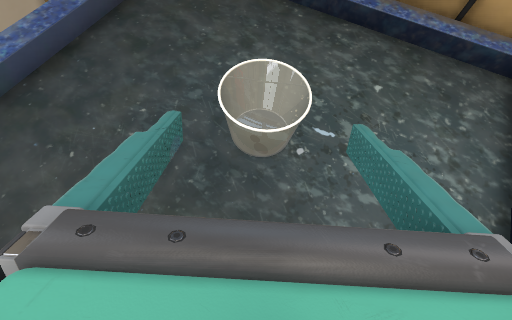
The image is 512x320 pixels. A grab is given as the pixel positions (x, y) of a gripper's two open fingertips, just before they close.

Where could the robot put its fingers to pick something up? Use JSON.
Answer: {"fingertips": [[211, 102], [235, 105]]}

